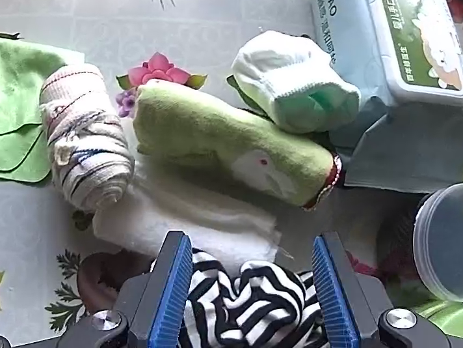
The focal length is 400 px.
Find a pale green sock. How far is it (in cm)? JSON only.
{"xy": [292, 82], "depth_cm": 21.0}
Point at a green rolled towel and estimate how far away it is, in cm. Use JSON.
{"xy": [224, 141], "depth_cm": 20.5}
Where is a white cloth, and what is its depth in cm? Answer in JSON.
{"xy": [185, 218], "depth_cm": 21.8}
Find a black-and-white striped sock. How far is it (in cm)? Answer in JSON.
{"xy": [251, 320], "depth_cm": 17.6}
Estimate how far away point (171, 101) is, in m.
0.199
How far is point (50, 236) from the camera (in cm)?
21.6
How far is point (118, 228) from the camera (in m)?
0.211
